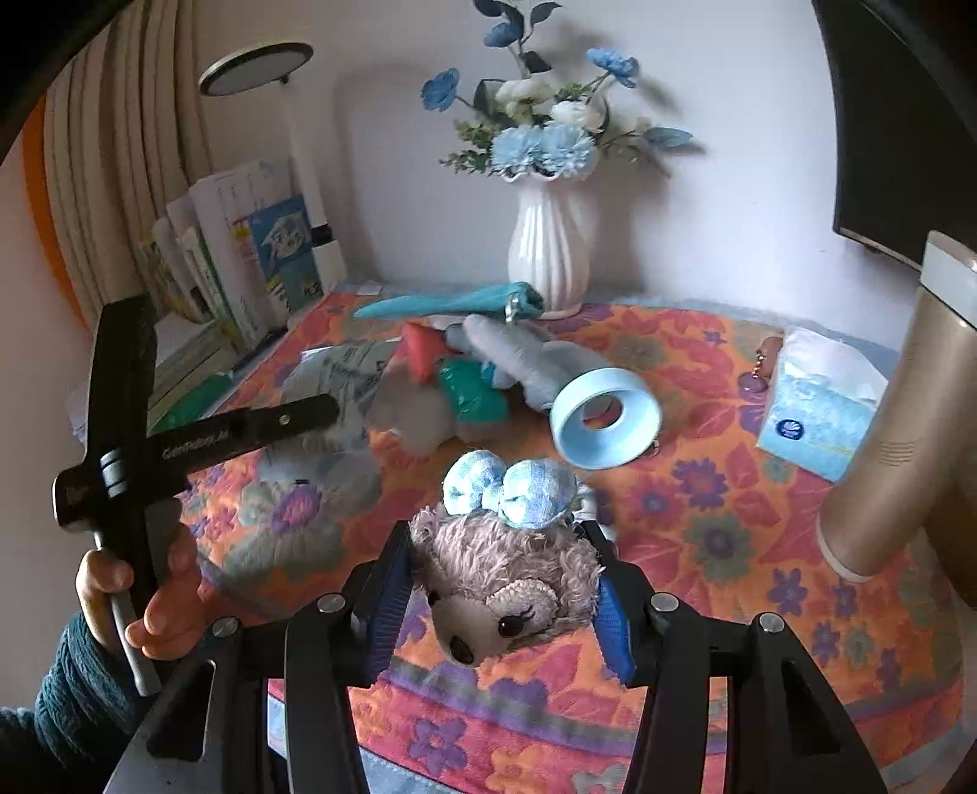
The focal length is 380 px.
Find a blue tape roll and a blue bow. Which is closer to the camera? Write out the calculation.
Blue tape roll: pixel (588, 447), depth ≈ 23.9 cm
Blue bow: pixel (530, 495), depth ≈ 9.6 cm
Compare the depths: 9.6 < 23.9
Answer: blue bow
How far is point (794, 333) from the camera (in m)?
0.179
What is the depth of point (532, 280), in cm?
37.8
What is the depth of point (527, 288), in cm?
23.9
